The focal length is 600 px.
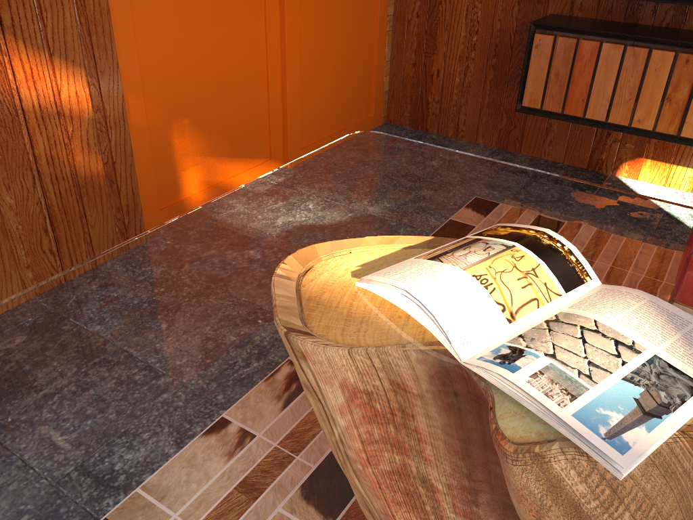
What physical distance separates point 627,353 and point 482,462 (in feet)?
0.82

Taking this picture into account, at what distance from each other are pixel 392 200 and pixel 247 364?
0.51 metres

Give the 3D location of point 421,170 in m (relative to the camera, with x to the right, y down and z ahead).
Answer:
(0.16, -0.19, 1.25)

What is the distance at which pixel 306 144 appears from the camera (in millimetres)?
2938

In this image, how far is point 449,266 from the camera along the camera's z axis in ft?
2.74

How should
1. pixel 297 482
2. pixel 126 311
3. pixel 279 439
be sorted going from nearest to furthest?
pixel 297 482
pixel 279 439
pixel 126 311

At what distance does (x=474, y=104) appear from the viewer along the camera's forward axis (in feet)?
10.4

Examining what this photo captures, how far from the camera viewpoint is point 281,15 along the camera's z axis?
2.51 m

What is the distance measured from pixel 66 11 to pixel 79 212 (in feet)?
1.98

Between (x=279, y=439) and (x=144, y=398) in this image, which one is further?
(x=144, y=398)

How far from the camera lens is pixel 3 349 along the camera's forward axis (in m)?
0.73

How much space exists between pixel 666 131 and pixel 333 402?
231 centimetres

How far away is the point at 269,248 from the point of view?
3.13ft

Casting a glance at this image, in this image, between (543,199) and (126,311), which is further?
(543,199)

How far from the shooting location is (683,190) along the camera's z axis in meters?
2.79

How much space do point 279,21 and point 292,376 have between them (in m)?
2.16

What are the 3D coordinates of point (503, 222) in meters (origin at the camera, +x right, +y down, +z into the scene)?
(0.28, -0.07, 1.06)

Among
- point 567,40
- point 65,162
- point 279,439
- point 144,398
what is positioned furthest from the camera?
point 567,40

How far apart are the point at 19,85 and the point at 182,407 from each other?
4.56 ft

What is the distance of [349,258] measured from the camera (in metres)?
0.93

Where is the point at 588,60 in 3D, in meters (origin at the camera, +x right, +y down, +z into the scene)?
(1.00, -0.83, 2.49)

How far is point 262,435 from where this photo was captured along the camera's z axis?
24.5 inches

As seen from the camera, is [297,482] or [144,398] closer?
[297,482]
